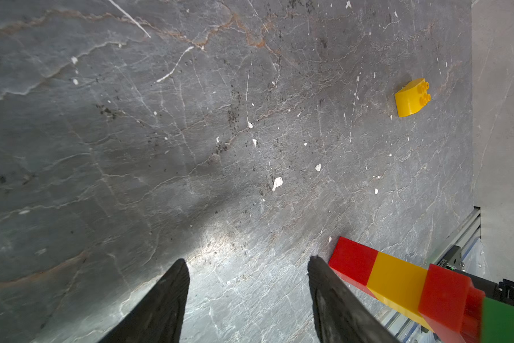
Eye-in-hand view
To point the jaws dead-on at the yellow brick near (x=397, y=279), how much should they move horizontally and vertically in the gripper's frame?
You'd move 117 mm to the right and 56 mm down.
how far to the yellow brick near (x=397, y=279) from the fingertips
About 134 mm from the yellow brick near (x=397, y=279).
